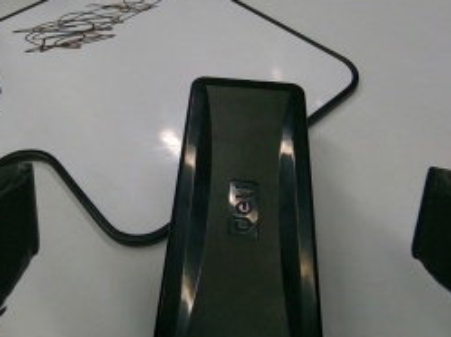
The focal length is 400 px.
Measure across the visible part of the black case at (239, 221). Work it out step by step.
True size ≈ 4.7 cm
Endpoints: (172, 221), (312, 221)
Size in pixels = 312 − 172 = 140 px
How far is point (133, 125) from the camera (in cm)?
20.1
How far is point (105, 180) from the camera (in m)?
0.18
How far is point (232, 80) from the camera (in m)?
0.17
